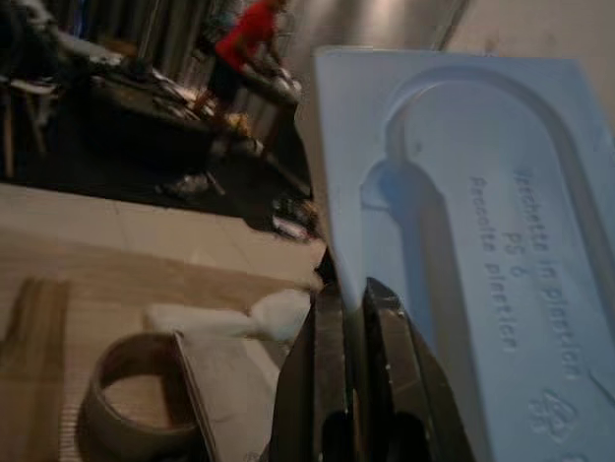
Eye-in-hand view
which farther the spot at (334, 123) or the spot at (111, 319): The spot at (111, 319).
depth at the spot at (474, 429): 0.096m.
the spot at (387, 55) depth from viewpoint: 0.133m.
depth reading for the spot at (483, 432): 0.096m.
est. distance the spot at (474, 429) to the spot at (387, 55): 0.114m.
